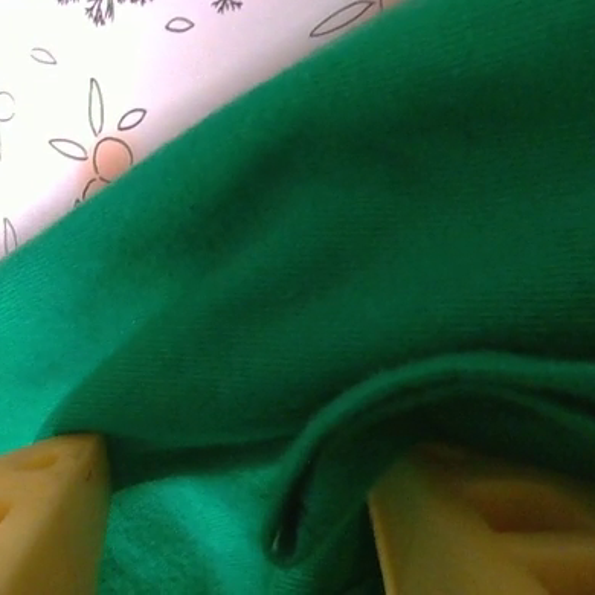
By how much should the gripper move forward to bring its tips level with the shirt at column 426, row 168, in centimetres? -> Looks like 0.8cm.
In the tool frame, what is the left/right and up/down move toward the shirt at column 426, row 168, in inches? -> Move 1.0in to the right and 1.7in up.
